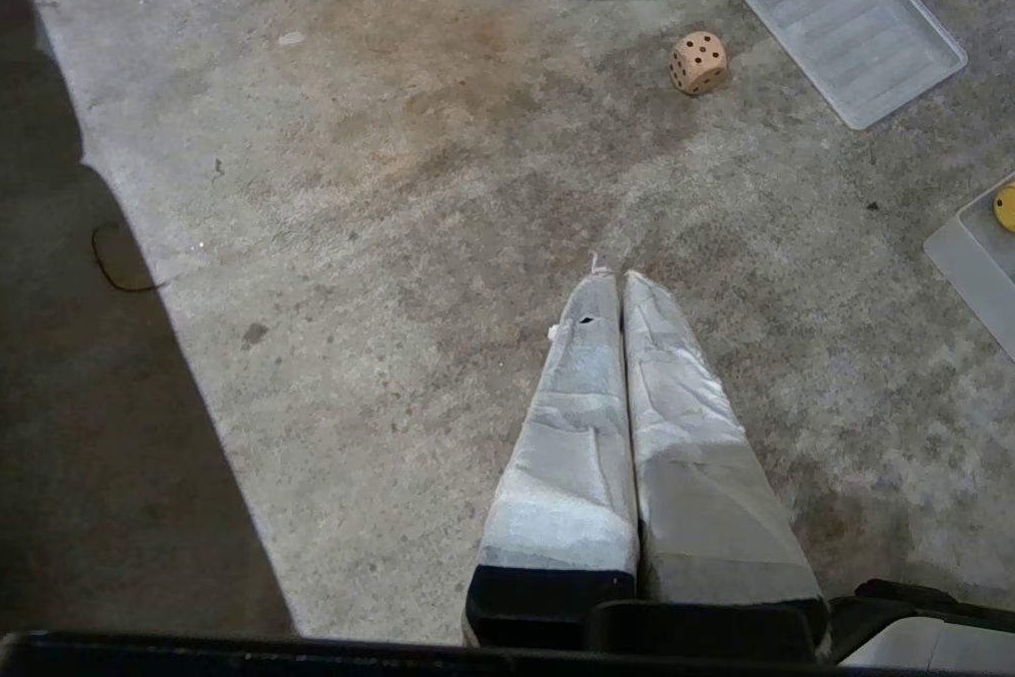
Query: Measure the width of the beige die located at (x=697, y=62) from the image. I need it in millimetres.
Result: 62 millimetres
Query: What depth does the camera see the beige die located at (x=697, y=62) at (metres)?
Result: 0.715 metres
